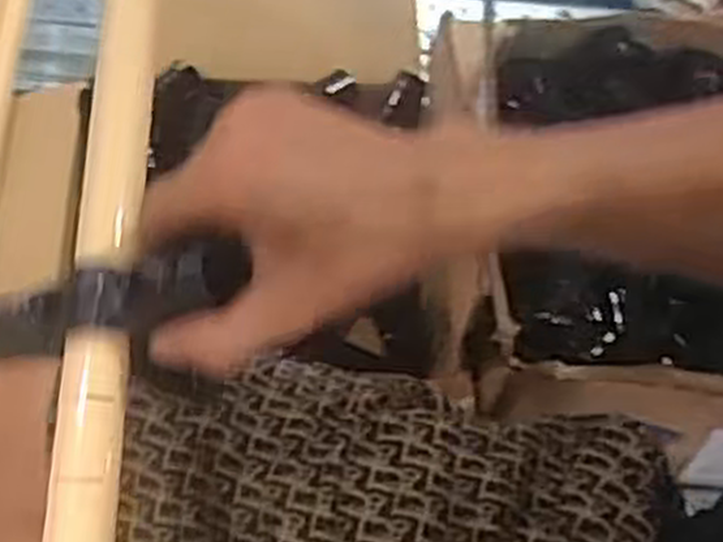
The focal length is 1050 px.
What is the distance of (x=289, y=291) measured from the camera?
384 millimetres

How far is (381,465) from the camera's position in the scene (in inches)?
20.45

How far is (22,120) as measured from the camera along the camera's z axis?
3.123ft

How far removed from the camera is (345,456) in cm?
51.9

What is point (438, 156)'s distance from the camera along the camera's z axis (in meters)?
0.411

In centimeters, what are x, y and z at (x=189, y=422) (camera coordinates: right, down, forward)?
(-8.4, 7.4, 51.1)

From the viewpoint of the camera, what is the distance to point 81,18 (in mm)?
1109

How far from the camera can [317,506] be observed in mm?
504

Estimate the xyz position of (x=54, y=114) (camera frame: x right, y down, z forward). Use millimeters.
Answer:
(-281, -144, 930)

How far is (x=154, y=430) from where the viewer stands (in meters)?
0.507

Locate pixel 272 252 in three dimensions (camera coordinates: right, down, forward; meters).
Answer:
(-0.032, -0.007, 0.378)

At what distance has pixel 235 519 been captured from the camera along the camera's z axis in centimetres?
50.8
